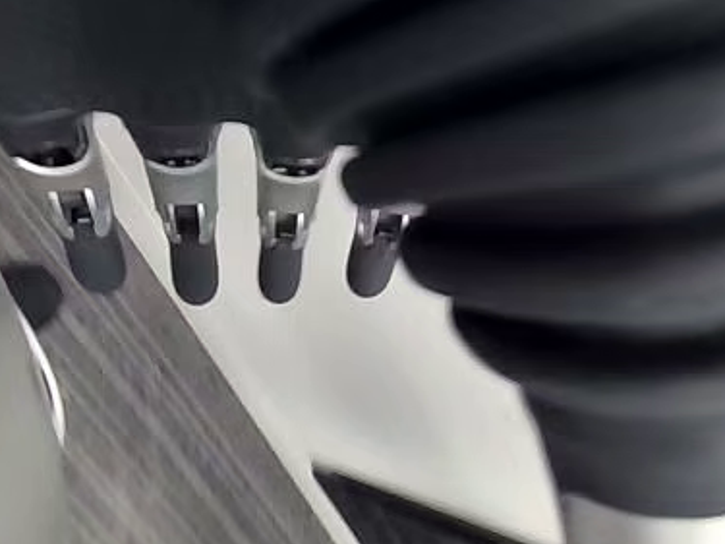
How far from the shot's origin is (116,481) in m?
0.608

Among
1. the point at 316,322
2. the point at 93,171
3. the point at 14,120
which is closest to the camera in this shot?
the point at 14,120

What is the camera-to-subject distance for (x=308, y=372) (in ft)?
2.043

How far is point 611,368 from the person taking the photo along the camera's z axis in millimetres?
67

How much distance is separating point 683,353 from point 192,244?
0.136m

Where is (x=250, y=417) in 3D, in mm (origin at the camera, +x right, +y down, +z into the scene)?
(-142, 184, 722)

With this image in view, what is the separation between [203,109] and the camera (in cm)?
7.5

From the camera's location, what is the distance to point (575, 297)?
0.062m

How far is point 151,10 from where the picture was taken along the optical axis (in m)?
0.061

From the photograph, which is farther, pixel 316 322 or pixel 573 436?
pixel 316 322

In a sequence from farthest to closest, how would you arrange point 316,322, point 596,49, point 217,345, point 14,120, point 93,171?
point 217,345, point 316,322, point 93,171, point 14,120, point 596,49

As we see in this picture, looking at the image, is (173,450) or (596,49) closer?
(596,49)

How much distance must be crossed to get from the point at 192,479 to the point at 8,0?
2.238 ft

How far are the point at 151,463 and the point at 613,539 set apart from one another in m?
0.620

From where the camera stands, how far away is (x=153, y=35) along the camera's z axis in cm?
6.4

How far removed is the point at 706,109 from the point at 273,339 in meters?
0.640

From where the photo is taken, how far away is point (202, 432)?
679 mm

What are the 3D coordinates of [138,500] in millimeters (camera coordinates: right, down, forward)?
(-253, 256, 621)

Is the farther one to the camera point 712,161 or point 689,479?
point 689,479

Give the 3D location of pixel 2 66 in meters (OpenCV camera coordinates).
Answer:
(-0.044, -0.025, 0.075)

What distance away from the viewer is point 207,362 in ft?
2.276

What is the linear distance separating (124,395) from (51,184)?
0.557 m

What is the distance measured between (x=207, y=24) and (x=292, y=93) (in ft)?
0.033
